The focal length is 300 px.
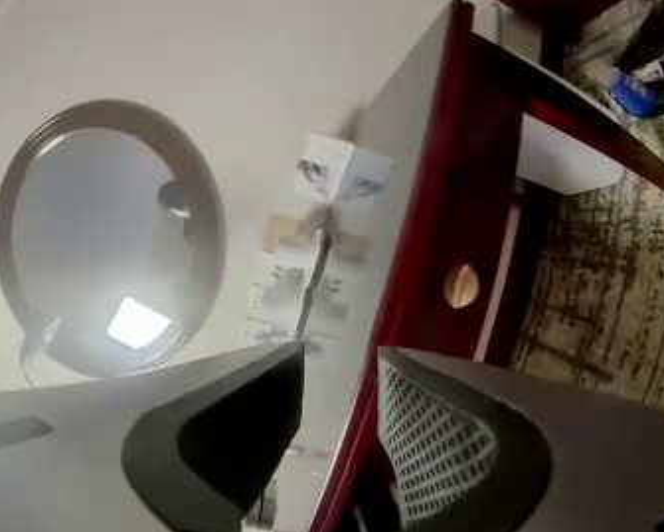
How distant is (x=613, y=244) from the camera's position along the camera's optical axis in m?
0.65

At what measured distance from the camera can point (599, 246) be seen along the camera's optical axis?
2.292ft

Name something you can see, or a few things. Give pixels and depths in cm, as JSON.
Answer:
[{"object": "drawer", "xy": [493, 244], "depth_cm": 29.0}, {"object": "round brass knob", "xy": [461, 285], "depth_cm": 28.7}]

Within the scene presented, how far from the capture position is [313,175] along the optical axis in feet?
2.33

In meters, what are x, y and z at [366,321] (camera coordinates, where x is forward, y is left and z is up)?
(0.299, -0.034, -0.055)

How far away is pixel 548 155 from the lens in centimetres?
62.0

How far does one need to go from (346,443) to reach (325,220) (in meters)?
0.56

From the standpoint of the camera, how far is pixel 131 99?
679 mm

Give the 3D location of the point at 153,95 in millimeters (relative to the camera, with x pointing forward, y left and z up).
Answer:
(685, 519, 457)

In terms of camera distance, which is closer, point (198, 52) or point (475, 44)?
point (475, 44)

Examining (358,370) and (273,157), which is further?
(273,157)

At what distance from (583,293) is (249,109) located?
1103mm

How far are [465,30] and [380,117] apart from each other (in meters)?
0.23

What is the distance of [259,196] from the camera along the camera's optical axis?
776mm

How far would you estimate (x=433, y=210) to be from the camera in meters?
0.26

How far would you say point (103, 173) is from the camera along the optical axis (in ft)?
2.33

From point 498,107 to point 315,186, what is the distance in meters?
0.52
